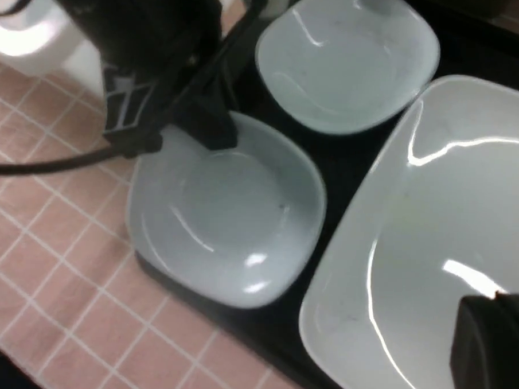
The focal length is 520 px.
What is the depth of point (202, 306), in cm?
38.2
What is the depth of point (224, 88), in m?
0.318
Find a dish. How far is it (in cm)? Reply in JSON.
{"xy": [226, 214], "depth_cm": 39.6}
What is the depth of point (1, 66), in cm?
50.2
